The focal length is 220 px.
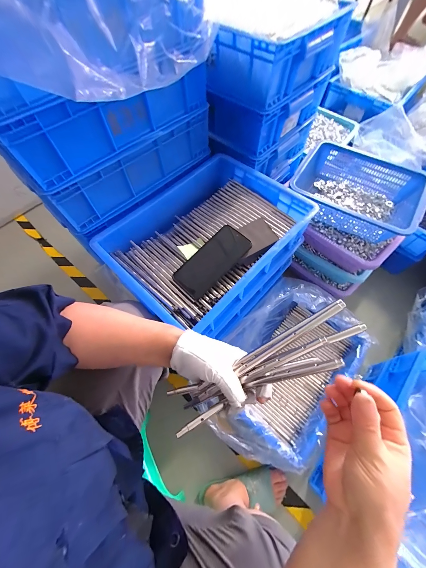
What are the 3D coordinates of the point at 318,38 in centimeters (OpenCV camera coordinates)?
(21.2, -49.6, 43.9)

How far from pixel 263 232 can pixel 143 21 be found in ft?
1.261

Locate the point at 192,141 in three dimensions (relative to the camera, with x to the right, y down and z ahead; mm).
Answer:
(-50, -348, 529)

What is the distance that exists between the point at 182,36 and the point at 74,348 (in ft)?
1.720

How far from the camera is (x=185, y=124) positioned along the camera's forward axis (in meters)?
0.483

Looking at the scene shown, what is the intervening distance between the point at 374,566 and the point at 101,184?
0.594 meters

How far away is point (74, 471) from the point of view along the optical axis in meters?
0.185

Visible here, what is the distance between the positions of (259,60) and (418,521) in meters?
0.998

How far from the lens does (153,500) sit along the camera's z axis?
322 millimetres

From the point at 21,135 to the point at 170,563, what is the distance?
1.963 feet

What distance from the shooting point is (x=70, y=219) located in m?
0.432

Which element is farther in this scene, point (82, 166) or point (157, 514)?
point (82, 166)

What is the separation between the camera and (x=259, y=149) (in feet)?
1.788

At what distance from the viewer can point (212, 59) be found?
0.477 meters

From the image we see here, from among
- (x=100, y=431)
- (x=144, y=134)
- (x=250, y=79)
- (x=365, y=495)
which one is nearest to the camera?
(x=365, y=495)

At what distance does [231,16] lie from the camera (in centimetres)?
71.0

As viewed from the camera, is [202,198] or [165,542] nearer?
[165,542]

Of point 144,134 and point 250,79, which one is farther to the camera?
point 250,79

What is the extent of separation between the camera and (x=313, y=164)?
2.139 ft

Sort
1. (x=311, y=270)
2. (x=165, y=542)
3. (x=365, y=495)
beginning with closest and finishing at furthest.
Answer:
(x=365, y=495)
(x=165, y=542)
(x=311, y=270)

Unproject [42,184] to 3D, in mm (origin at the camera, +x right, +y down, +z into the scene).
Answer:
(-280, -163, 356)

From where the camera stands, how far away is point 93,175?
0.404 metres

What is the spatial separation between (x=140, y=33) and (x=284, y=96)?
0.318m
